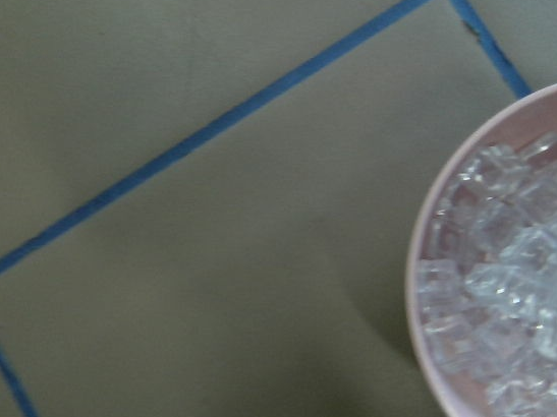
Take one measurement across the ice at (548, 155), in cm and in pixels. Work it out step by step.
Real size ≈ 1.8 cm
Endpoints: (538, 139), (555, 167)
Size in pixels = √((555 - 538)² + (167 - 139)²) = 33 px
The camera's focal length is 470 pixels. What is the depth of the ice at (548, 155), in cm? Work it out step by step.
Depth = focal length · real size / size in pixels = 470 · 1.8 / 33 = 25.6 cm
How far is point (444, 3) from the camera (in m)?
0.315
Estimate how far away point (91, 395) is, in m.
0.330
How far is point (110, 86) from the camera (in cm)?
33.7
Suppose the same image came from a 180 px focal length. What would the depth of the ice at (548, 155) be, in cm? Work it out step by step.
Depth = focal length · real size / size in pixels = 180 · 1.8 / 33 = 9.8 cm
